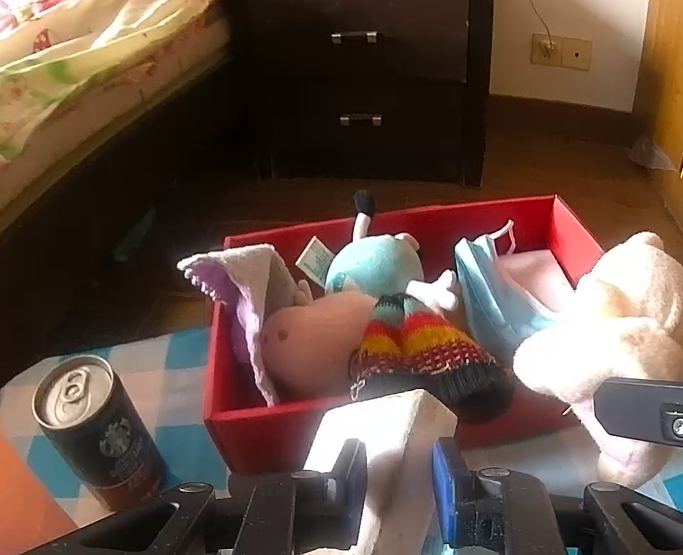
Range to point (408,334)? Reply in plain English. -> Maybe 9.9 inches.
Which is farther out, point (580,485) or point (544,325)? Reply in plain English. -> It would be point (544,325).
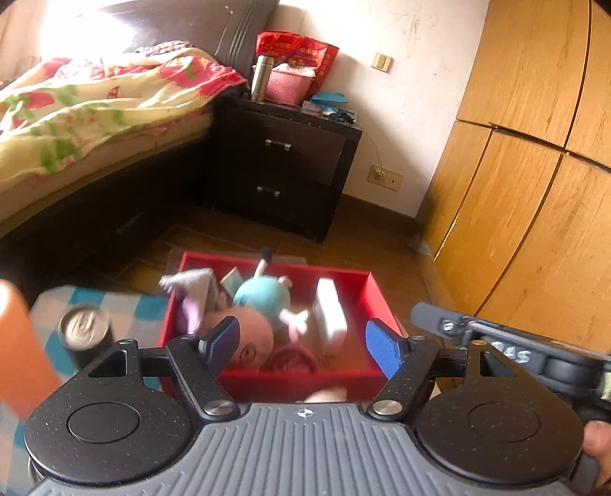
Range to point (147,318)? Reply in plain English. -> Maybe 12.8 inches.
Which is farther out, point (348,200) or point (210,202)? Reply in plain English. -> It would be point (348,200).
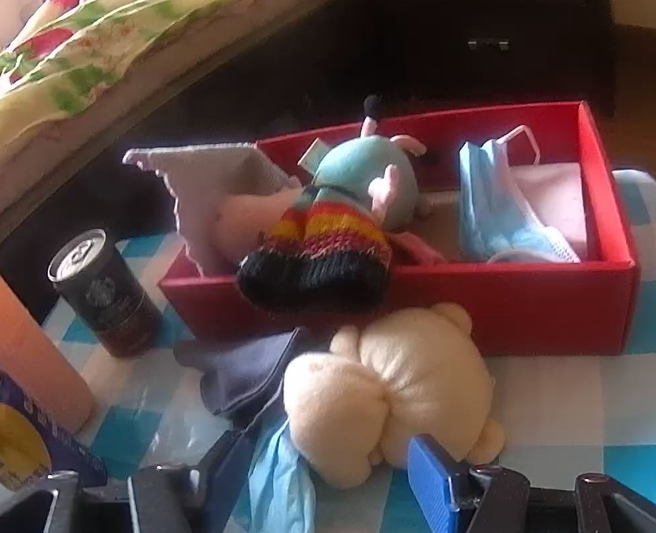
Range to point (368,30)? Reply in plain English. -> Maybe 40.8 inches.
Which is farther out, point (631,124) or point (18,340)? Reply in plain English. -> It would be point (631,124).
